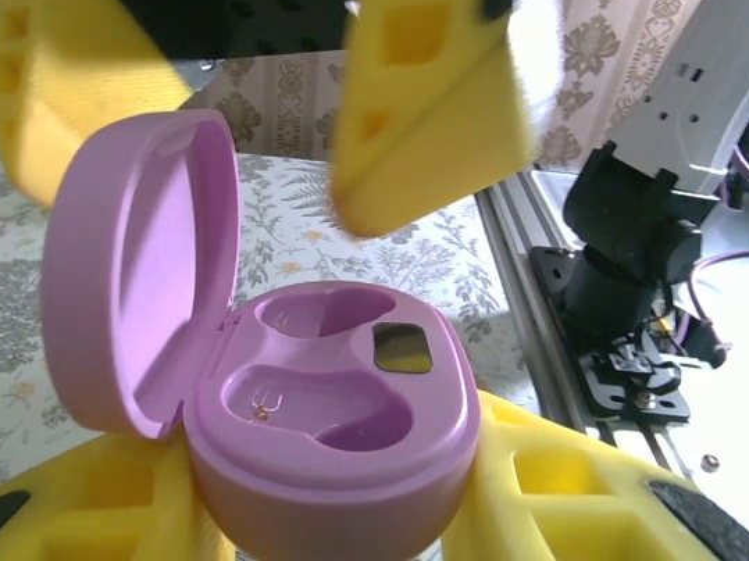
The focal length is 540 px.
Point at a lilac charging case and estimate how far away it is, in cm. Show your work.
Position in the image: (330, 456)
Opposite edges: (60, 187), (441, 532)
Apparent size = sqrt((441 - 60)**2 + (532 - 187)**2) = 514 px
Actual size ~ 6.0 cm
Distance from the camera = focal length * actual size / apparent size = 540 * 6.0 / 514 = 6.3 cm
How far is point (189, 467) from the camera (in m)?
0.066
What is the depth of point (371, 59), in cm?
8.2
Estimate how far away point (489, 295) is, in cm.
48.0
